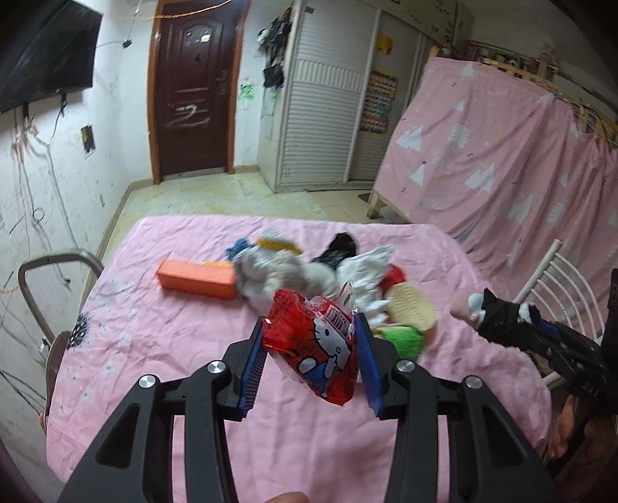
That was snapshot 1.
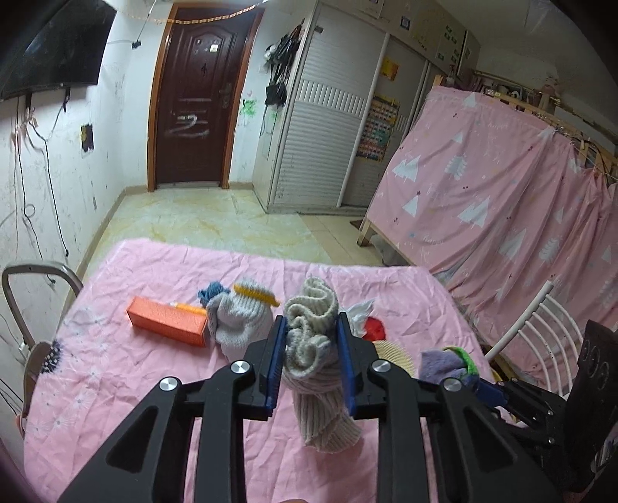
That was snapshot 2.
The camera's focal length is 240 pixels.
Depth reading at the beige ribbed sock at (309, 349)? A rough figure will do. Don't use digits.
Ten centimetres

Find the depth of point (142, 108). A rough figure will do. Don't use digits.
One hundred forty-three centimetres

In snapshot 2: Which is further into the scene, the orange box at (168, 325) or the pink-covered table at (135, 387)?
The orange box

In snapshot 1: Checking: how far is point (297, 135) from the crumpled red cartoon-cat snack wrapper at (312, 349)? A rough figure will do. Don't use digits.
Two hundred two centimetres

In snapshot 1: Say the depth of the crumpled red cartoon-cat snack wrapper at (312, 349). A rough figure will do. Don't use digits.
Ten centimetres

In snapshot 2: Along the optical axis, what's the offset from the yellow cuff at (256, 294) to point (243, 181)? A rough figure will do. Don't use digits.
Two hundred twenty-two centimetres

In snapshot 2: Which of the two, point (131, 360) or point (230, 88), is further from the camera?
Point (230, 88)

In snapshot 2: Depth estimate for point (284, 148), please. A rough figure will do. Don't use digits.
One hundred seventy-seven centimetres

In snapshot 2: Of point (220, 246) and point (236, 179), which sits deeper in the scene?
Point (236, 179)

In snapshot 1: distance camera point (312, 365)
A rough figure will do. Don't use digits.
Nine centimetres

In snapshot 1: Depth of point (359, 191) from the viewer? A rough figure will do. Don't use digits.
Two hundred thirty-eight centimetres

